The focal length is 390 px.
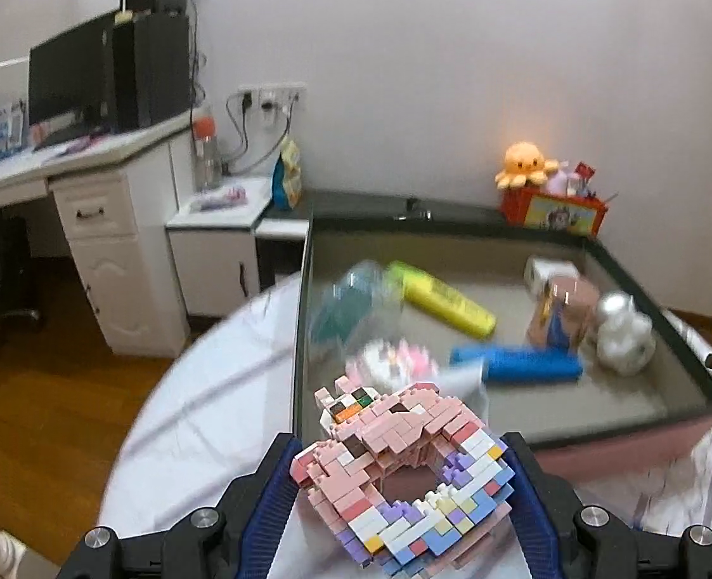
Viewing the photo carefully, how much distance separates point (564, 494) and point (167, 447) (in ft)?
0.69

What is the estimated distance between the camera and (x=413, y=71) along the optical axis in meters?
1.14

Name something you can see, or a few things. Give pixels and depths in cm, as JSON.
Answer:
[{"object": "brick donut", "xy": [405, 484], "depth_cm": 15.4}]

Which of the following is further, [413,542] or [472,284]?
[472,284]

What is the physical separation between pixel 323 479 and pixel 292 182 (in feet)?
4.05

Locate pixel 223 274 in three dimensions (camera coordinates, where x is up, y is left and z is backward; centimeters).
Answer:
(5.4, 41.7, -118.4)

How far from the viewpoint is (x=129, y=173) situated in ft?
2.86

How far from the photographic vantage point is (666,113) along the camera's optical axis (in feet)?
3.38

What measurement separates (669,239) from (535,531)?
1.83m

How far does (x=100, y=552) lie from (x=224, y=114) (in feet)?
4.71

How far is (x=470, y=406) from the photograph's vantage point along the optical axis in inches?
7.00

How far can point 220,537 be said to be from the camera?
0.221 ft

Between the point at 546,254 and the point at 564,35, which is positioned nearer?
the point at 546,254

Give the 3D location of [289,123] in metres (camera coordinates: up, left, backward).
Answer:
(0.573, 0.236, -1.252)

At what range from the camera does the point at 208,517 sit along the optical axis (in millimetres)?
71

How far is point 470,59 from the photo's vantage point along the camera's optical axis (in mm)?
1086

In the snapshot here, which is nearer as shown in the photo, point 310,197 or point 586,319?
point 586,319

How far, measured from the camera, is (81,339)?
126.3cm
